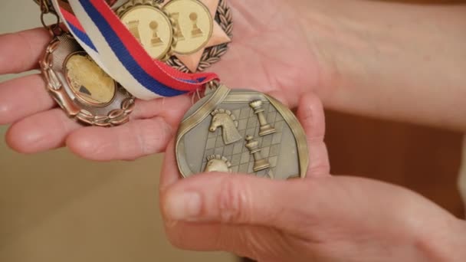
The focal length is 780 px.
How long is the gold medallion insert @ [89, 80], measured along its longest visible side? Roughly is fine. About 0.03 m, I think.
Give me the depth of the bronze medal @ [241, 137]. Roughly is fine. Roughly 0.34 m from the viewpoint.
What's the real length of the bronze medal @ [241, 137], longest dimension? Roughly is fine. Best guess, 0.06 m.
